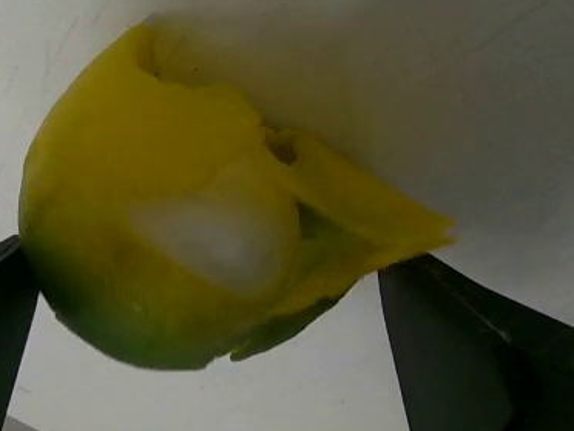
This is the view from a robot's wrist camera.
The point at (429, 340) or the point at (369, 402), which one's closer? The point at (429, 340)
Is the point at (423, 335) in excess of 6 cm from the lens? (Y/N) Y
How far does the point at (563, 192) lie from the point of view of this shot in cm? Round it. 14 cm
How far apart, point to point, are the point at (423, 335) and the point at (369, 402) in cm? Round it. 14 cm
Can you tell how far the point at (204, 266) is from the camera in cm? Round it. 11 cm
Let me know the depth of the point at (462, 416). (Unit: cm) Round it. 10 cm
